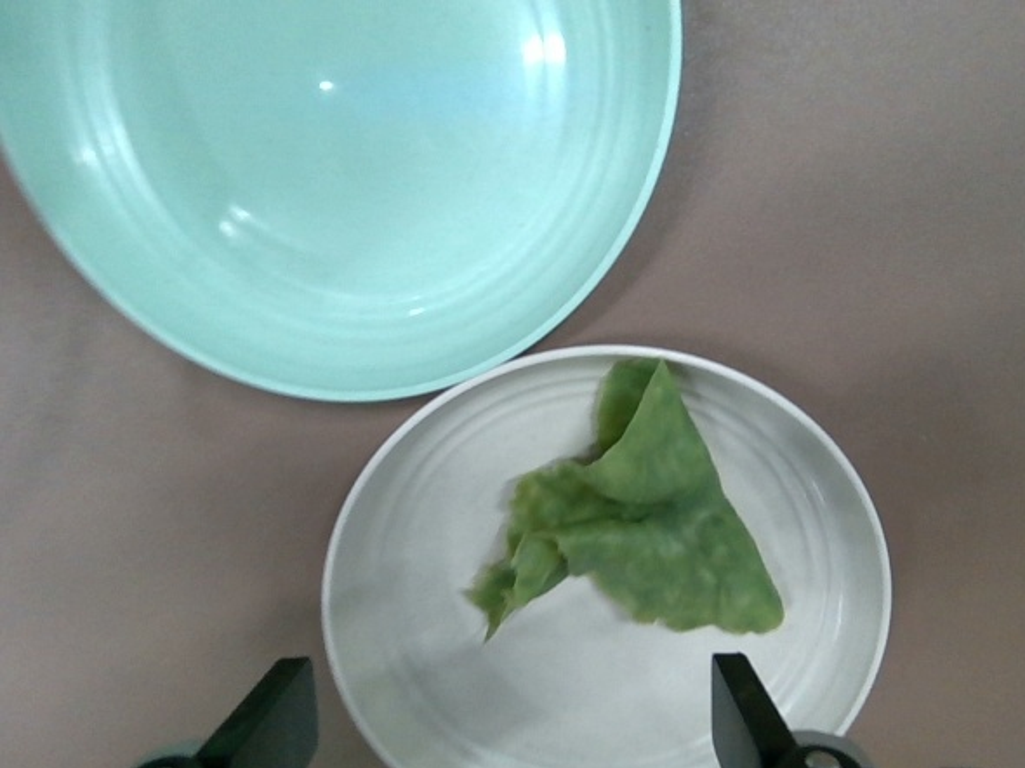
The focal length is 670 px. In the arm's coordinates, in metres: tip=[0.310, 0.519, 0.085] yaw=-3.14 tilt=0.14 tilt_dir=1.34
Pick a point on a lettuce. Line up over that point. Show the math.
Lettuce: at (643, 523)
Where the gripper would land: (532, 550)
Error right in the image: about 0.037 m
Error up in the image: about 0.010 m
Image right, in the arm's axes = (cos(yaw), sin(yaw)) = (cos(-3.14), sin(-3.14)) = (-1.000, -0.002)
Image up, in the arm's axes = (-sin(yaw), cos(yaw)) = (0.002, -1.000)
Move = error right * image right + error up * image up = 0.037 * (-1.000, -0.002) + 0.010 * (0.002, -1.000) = (-0.037, -0.010) m
Goal = tip + move = (0.310, 0.519) + (-0.037, -0.010) = (0.273, 0.509) m
Length of the move = sqrt((-0.037)^2 + (-0.010)^2) = 0.038 m
Lined up to begin with (within 0.02 m)? 0.038 >= 0.02, so no
